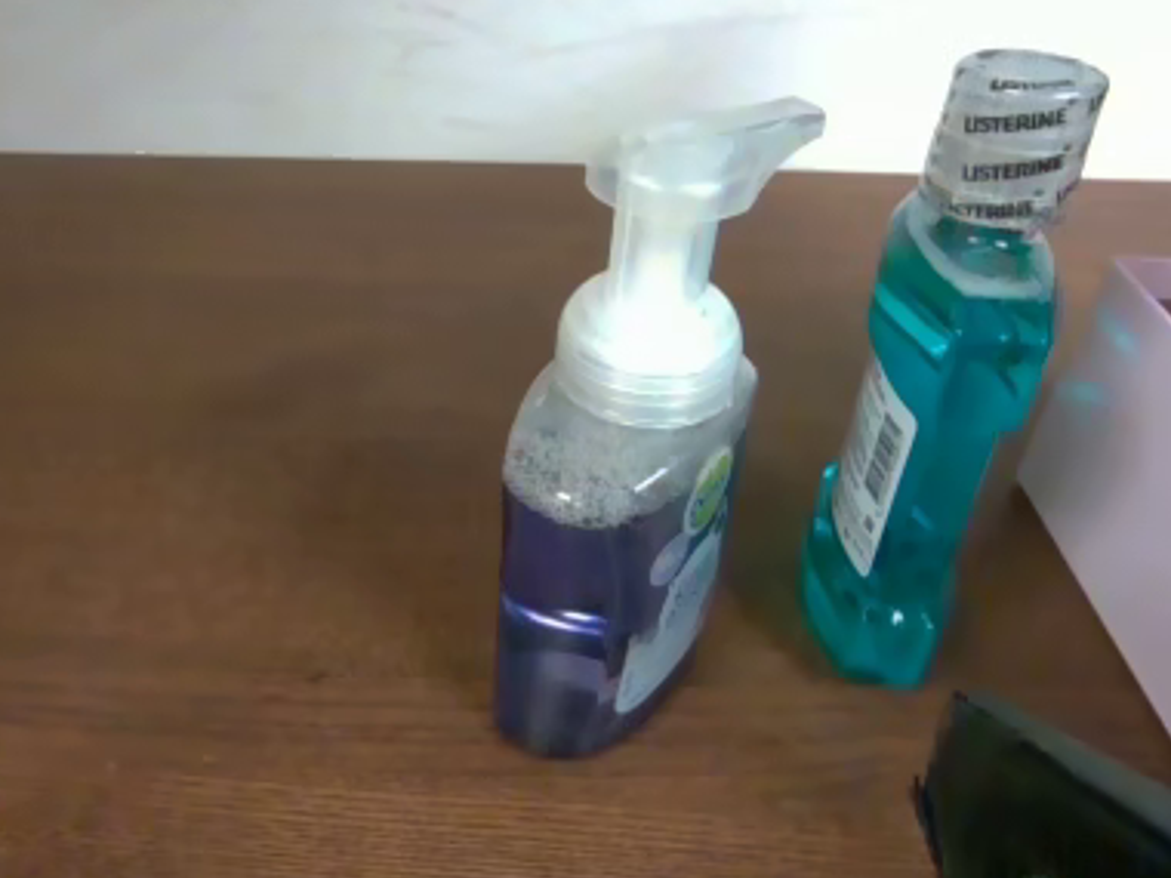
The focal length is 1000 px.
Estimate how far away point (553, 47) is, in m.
0.580
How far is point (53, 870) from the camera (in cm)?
24.8
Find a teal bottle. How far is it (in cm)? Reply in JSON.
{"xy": [966, 288], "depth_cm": 23.2}
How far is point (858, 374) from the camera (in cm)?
42.4
